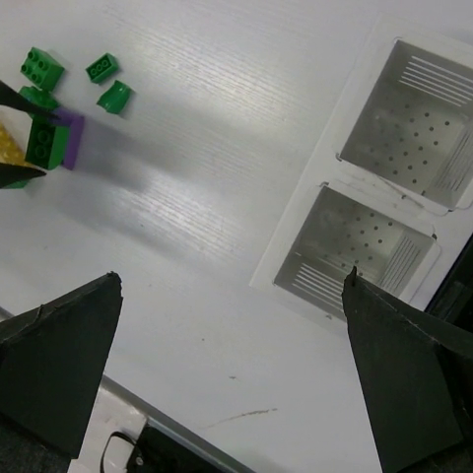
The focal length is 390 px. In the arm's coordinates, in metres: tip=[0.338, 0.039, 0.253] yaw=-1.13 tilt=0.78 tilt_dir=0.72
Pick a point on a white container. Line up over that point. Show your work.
White container: pixel (437, 117)
Spot straight below the gripper: (283, 240)
Offset right in the picture ~ 0.107 m
Offset up in the picture ~ 0.091 m
Picture right, in the arm's axes = (cos(yaw), sin(yaw)) = (cos(-1.13), sin(-1.13)) = (0.427, -0.904)
Picture up, in the arm's axes = (-sin(yaw), cos(yaw)) = (0.904, 0.427)
Move = offset right * picture right + offset up * picture up = 0.107 * (0.427, -0.904) + 0.091 * (0.904, 0.427) = (0.128, -0.058) m
New position = tip + move = (0.338, 0.039) + (0.128, -0.058) = (0.466, -0.019) m
Length of the move = sqrt(0.128**2 + (-0.058)**2) = 0.141 m
Lined up before moving (within 0.02 m)? 0.141 >= 0.02, so no
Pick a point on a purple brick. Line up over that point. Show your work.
Purple brick: pixel (69, 118)
Spot straight below the gripper: (283, 240)
Offset right in the picture ~ -0.254 m
Offset up in the picture ~ 0.108 m
Picture right, in the arm's axes = (cos(yaw), sin(yaw)) = (cos(-1.13), sin(-1.13)) = (0.427, -0.904)
Picture up, in the arm's axes = (-sin(yaw), cos(yaw)) = (0.904, 0.427)
Move = offset right * picture right + offset up * picture up = -0.254 * (0.427, -0.904) + 0.108 * (0.904, 0.427) = (-0.011, 0.276) m
New position = tip + move = (0.338, 0.039) + (-0.011, 0.276) = (0.327, 0.315) m
Length of the move = sqrt((-0.011)**2 + 0.276**2) = 0.276 m
Lined up before moving (within 0.02 m)? 0.276 >= 0.02, so no
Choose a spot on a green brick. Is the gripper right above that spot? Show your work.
Green brick: pixel (105, 64)
Spot straight below the gripper: (283, 240)
Offset right in the picture ~ -0.211 m
Offset up in the picture ~ 0.162 m
Picture right, in the arm's axes = (cos(yaw), sin(yaw)) = (cos(-1.13), sin(-1.13)) = (0.427, -0.904)
Picture up, in the arm's axes = (-sin(yaw), cos(yaw)) = (0.904, 0.427)
Move = offset right * picture right + offset up * picture up = -0.211 * (0.427, -0.904) + 0.162 * (0.904, 0.427) = (0.056, 0.260) m
New position = tip + move = (0.338, 0.039) + (0.056, 0.260) = (0.394, 0.299) m
Length of the move = sqrt(0.056**2 + 0.260**2) = 0.266 m
Lined up (within 0.02 m)? 0.266 >= 0.02, so no
